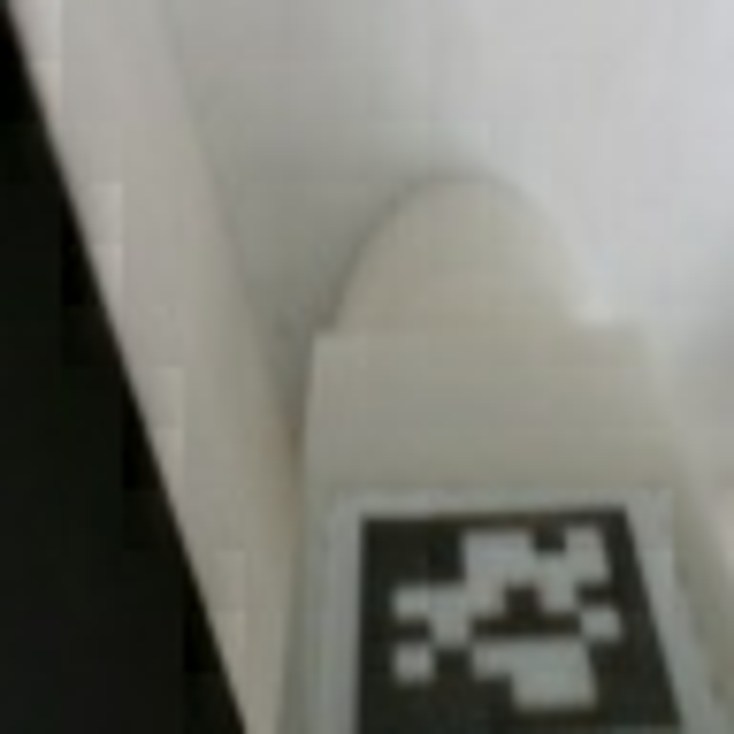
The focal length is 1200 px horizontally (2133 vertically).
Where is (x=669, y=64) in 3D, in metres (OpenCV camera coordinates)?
(0.034, -0.019, 0.137)

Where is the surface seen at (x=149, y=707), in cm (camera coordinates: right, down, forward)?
(-2.7, 2.4, 15.2)

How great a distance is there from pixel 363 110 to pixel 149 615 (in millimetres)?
44

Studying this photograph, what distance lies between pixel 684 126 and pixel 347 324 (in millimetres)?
41

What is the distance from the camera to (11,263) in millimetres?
142

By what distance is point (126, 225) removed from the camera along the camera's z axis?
0.11 meters

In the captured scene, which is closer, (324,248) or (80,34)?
(80,34)

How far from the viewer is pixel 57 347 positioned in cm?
14.4

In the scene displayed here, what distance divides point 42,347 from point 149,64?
2.8 cm

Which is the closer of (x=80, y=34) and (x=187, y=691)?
(x=80, y=34)

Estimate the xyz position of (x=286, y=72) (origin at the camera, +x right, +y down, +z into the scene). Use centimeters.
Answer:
(-0.9, -1.8, 13.7)

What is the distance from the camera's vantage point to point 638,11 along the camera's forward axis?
13.6cm

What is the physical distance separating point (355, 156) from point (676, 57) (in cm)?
3.7

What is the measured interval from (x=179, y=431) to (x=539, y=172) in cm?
4.7

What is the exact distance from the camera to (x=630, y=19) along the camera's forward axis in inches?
5.34

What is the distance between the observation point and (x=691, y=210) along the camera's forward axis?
139mm

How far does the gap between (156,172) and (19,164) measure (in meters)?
0.03

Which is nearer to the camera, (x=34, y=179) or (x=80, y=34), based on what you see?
(x=80, y=34)

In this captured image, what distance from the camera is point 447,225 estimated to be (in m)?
0.14

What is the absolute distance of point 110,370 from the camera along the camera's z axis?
0.473 ft

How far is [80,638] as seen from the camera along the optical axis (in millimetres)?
150
